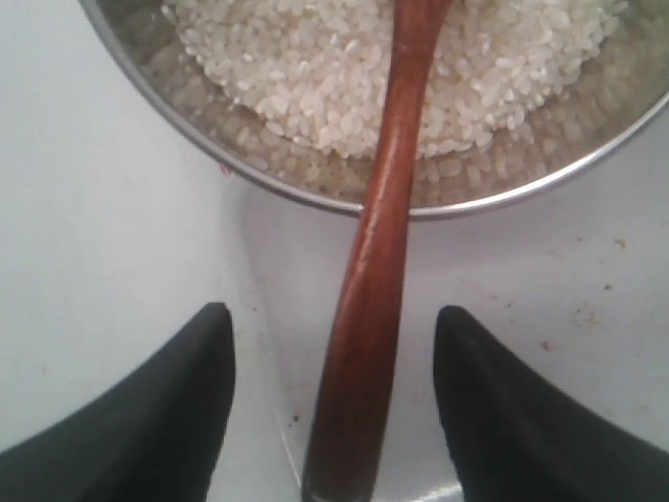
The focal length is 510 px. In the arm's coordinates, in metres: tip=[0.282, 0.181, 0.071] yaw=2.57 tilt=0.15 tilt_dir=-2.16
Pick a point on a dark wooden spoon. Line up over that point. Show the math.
Dark wooden spoon: at (356, 381)
Going straight down, the gripper lands at: (330, 363)
Gap right in the picture ≈ 0.005 m
Gap up in the picture ≈ 0.007 m (measured parallel to the ground, though from here the point appears below the landing spot)
Picture right, in the arm's axes = (cos(yaw), sin(yaw)) = (cos(2.57), sin(2.57)) = (-0.841, 0.541)
Picture up, in the arm's axes = (-sin(yaw), cos(yaw)) = (-0.541, -0.841)
Move = gap right × picture right + gap up × picture up = 0.005 × (-0.841, 0.541) + 0.007 × (-0.541, -0.841) = (-0.008, -0.003) m
Target = tip + move = (0.282, 0.181) + (-0.008, -0.003) = (0.274, 0.178) m
Length of the move = √((-0.008)² + (-0.003)²) = 0.009 m
Lined up before moving (within 0.02 m)? 0.009 < 0.02, so yes
